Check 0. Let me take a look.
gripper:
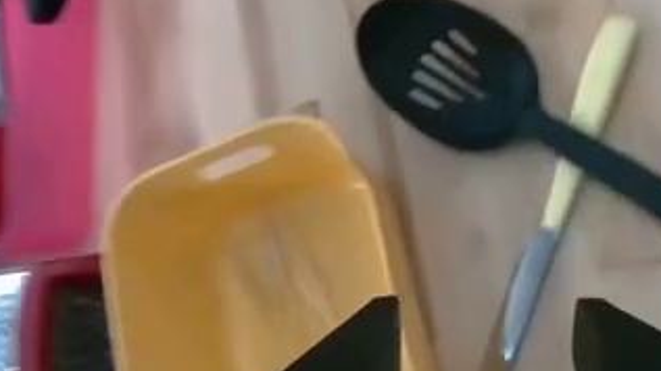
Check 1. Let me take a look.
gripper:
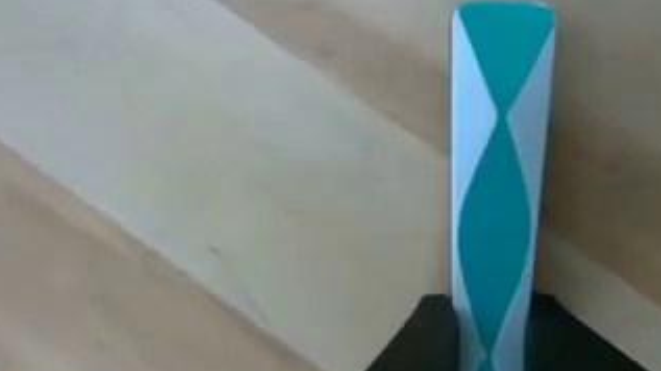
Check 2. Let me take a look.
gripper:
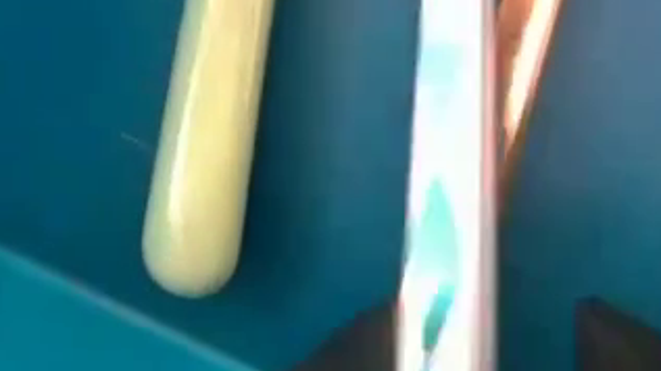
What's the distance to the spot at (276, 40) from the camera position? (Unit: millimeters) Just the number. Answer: 129
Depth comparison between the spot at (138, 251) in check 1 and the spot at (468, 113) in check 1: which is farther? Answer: spot at (138, 251) in check 1
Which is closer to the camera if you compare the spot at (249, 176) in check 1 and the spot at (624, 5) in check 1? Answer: spot at (624, 5) in check 1
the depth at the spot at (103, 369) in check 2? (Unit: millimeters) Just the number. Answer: 125
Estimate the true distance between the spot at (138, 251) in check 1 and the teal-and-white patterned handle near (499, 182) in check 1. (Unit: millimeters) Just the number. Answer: 61
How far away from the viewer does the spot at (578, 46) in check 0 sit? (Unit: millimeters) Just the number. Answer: 339
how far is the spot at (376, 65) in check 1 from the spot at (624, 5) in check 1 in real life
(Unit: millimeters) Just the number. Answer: 35
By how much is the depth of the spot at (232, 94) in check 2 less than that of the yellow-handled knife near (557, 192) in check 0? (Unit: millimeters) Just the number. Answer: 201
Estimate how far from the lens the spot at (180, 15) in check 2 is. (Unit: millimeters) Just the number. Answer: 132
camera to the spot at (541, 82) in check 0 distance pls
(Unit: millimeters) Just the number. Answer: 345
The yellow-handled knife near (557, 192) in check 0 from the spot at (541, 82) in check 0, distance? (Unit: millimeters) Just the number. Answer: 62
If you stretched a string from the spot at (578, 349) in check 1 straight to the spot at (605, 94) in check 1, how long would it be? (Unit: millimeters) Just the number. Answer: 35
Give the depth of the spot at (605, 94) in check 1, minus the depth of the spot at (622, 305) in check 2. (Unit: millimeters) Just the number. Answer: -32
